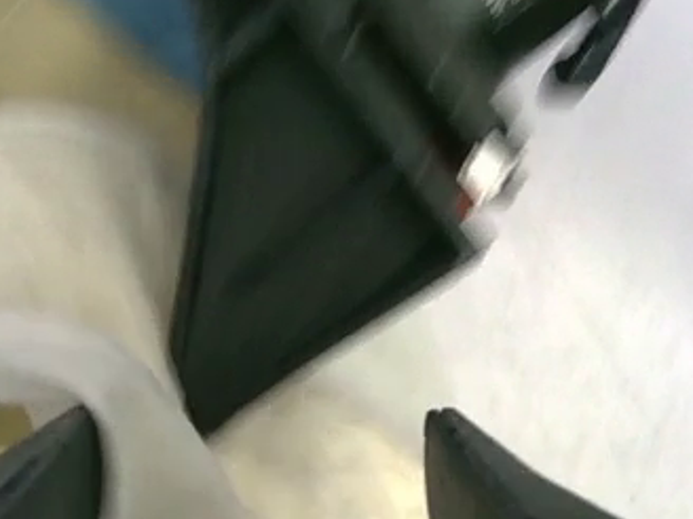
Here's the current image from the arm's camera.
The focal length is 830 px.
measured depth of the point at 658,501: 17.0 in
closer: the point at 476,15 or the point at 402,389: The point at 476,15
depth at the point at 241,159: 7.0 in
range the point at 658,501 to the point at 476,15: 12.8 in
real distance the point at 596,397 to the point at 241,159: 11.8 in
